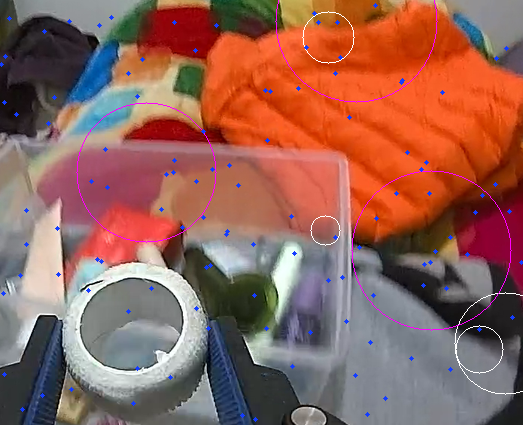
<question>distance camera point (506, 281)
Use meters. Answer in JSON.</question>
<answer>{"estimate_m": 0.319}</answer>
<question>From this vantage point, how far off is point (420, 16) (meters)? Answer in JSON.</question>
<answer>{"estimate_m": 0.619}</answer>
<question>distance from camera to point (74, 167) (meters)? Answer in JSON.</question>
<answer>{"estimate_m": 0.333}</answer>
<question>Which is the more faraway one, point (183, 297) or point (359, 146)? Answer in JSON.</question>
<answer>{"estimate": "point (359, 146)"}</answer>
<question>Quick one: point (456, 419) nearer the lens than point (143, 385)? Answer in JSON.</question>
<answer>{"estimate": false}</answer>
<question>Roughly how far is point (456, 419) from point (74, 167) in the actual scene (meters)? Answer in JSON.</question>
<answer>{"estimate_m": 0.314}</answer>
